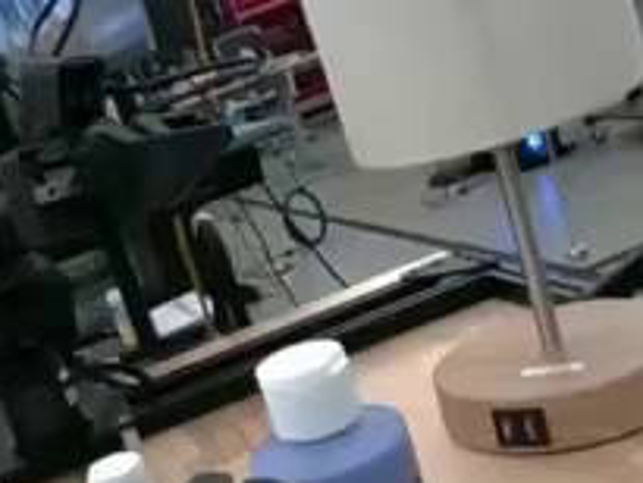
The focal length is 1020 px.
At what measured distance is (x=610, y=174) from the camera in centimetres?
437.0

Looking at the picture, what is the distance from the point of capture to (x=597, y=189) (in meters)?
4.233

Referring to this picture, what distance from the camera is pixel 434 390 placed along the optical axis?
2.161 ft

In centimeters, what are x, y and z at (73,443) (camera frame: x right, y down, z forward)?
(-18.7, 15.3, 74.1)

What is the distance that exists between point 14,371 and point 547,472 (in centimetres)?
38.9

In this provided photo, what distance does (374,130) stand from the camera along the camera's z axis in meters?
0.559

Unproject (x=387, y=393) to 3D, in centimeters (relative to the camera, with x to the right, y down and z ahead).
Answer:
(4.3, 10.6, 71.4)

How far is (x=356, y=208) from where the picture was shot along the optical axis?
188.15 inches

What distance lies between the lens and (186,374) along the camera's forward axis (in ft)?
2.658

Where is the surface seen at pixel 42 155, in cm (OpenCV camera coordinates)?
(-17.1, -5.3, 61.1)

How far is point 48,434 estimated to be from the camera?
73.1 centimetres

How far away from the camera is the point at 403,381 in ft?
2.380

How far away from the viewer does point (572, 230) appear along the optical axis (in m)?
3.912
